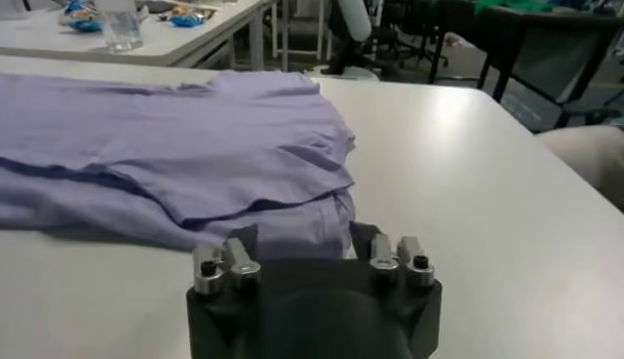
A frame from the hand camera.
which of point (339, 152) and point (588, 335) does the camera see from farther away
point (339, 152)
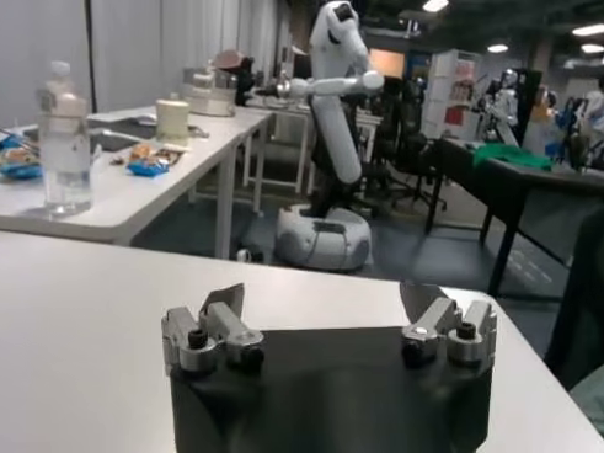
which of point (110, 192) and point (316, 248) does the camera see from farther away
point (316, 248)
